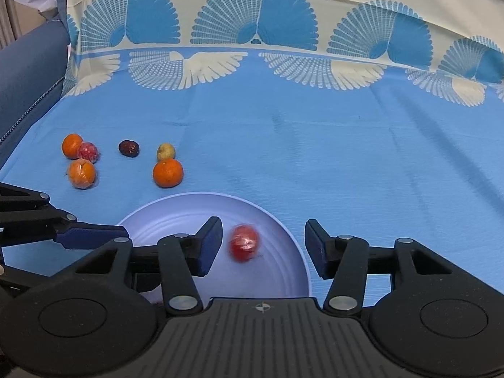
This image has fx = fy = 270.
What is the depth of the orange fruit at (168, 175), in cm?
31.7
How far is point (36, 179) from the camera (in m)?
0.30
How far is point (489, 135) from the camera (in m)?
0.38
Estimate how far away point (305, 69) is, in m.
0.51
